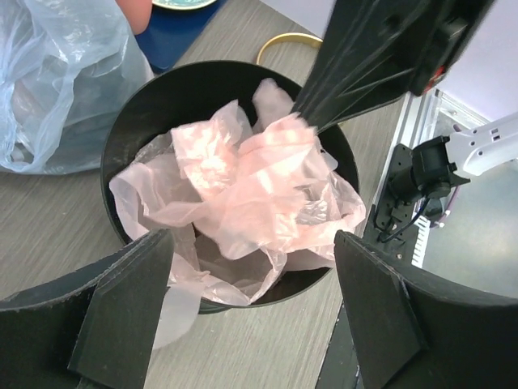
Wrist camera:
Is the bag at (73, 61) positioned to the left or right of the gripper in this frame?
left

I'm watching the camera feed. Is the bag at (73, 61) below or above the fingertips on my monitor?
above

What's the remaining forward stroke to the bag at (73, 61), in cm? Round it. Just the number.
20

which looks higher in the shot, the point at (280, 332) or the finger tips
the finger tips

